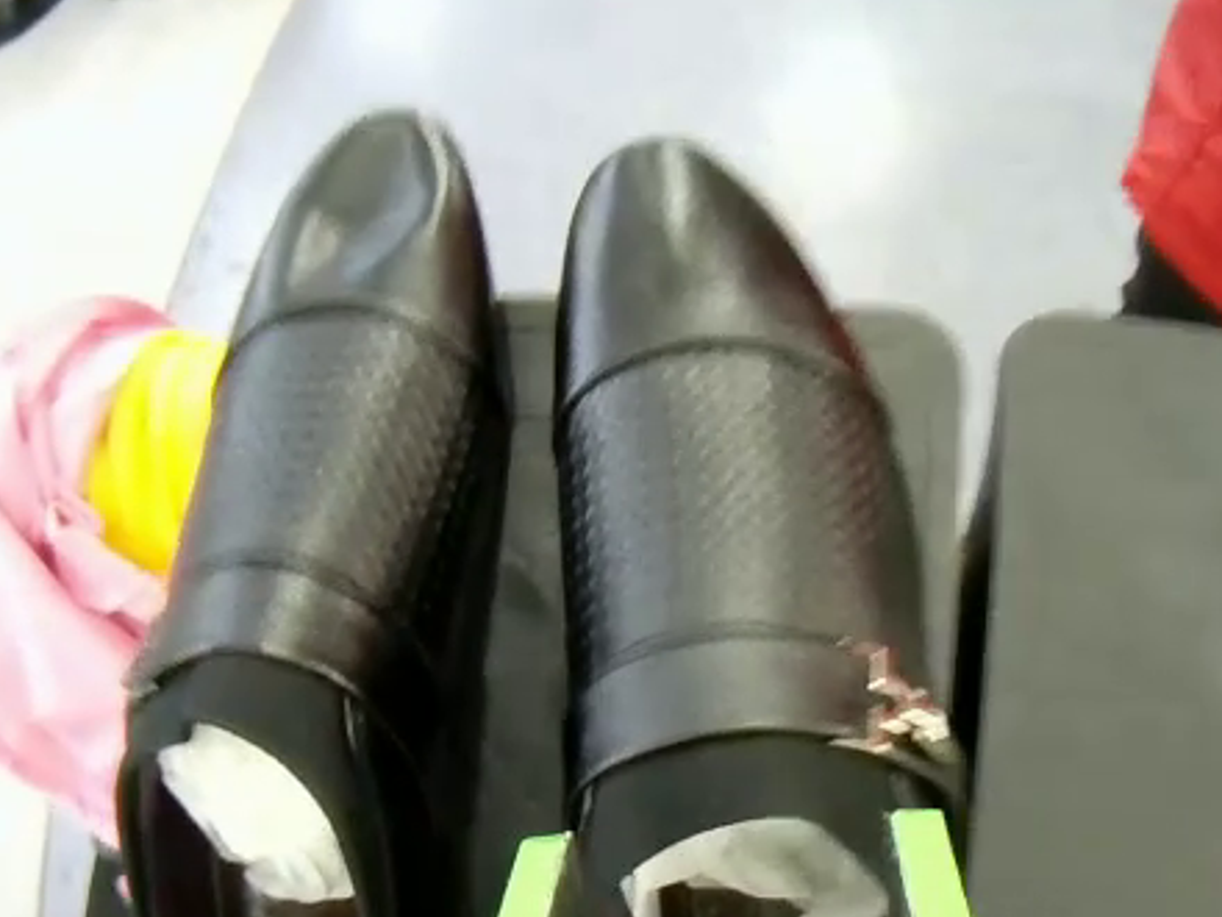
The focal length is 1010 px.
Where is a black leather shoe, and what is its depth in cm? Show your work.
Pixel: (737, 518)
Edges: (573, 704), (922, 650)
Size in the image = sqrt((922 - 573)^2 + (704 - 650)^2) = 353 px
Physical size: about 7.4 cm
Distance from the camera = focal length * physical size / size in the image = 1010 * 7.4 / 353 = 21.2 cm
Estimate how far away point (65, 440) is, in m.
0.568
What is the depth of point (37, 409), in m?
0.560
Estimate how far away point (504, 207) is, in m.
1.519
